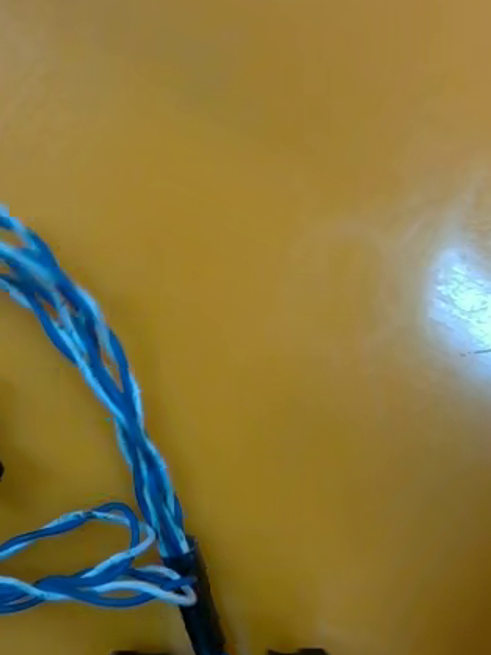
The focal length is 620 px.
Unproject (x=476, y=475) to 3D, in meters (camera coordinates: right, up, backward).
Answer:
(0.038, -0.025, -0.103)

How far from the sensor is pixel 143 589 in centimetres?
9.4

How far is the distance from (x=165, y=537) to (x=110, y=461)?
15 millimetres

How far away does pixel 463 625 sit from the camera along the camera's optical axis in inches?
4.18

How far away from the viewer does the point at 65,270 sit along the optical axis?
0.088 metres

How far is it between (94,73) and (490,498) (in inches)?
3.57

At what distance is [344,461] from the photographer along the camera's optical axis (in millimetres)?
99

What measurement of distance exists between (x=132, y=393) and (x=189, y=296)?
17 millimetres

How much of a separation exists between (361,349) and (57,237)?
48 mm

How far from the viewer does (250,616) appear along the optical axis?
100 millimetres

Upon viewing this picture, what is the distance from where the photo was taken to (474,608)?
0.106 meters

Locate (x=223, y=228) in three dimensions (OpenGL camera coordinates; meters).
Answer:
(-0.003, 0.014, -0.091)

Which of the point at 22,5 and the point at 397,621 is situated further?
the point at 397,621

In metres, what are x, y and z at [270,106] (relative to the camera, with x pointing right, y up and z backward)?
(0.004, 0.031, -0.091)

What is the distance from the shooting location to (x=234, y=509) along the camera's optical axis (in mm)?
97

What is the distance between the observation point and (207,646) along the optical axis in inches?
3.81

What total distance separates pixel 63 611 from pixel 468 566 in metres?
0.068

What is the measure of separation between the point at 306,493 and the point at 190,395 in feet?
0.082

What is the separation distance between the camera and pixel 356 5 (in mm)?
91
